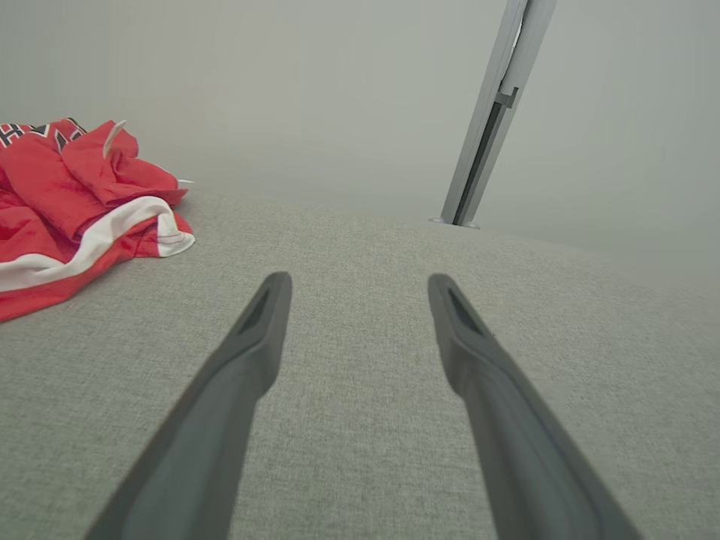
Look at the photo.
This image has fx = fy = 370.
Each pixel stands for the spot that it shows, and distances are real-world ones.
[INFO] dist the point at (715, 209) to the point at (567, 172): 13 inches.
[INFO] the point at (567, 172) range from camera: 27 inches.
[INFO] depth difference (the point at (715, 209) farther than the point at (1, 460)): 21 inches.
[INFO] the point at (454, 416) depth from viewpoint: 8 inches.
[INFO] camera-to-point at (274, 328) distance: 3 inches.
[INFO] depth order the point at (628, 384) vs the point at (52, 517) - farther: The point at (628, 384).
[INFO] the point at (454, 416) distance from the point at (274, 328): 6 inches.
